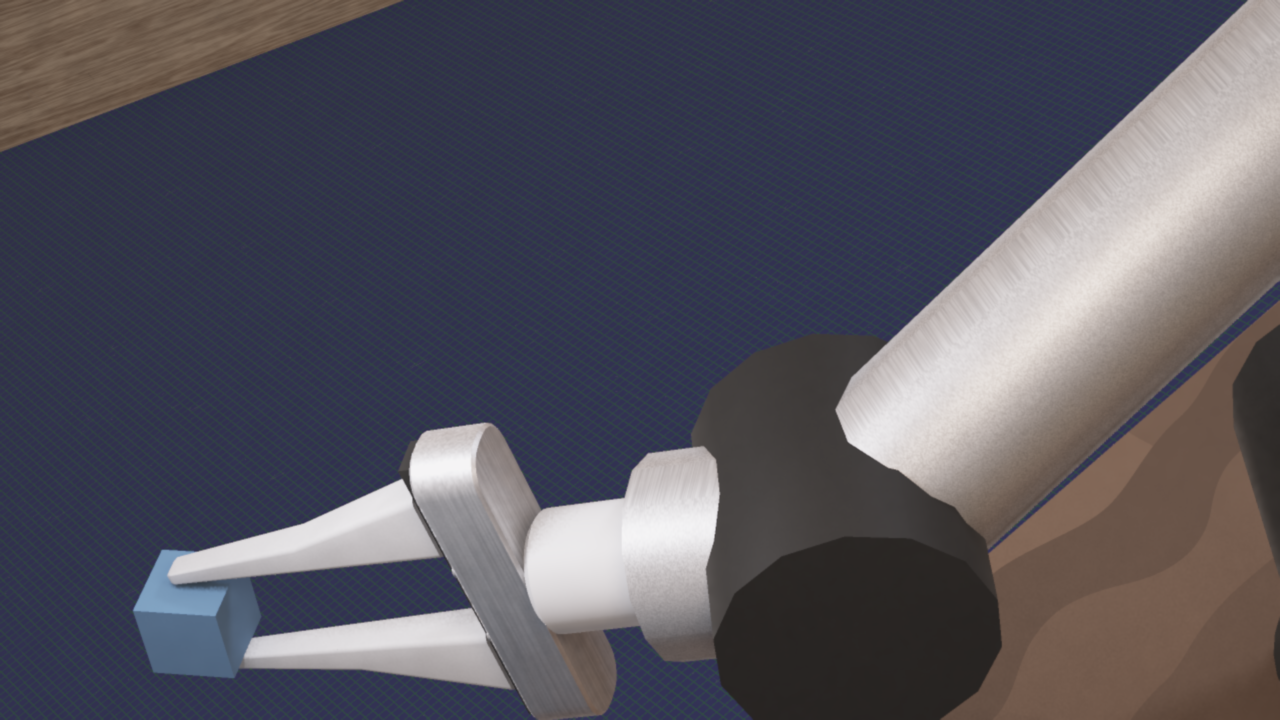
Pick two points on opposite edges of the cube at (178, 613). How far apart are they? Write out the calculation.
Actual size ≈ 4.8 cm
Edge pixels: (140, 597), (248, 644)
Apparent size = √((248 - 140)² + (644 - 597)²) = 118 px
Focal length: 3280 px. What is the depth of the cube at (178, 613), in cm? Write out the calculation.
Depth = focal length × actual size / apparent size = 3280 × 4.8 / 118 = 133.4 cm
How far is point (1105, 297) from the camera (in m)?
1.127
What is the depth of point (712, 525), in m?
1.171
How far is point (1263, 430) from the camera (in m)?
1.290
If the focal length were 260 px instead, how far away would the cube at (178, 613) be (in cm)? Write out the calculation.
Depth = focal length × actual size / apparent size = 260 × 4.8 / 118 = 10.6 cm
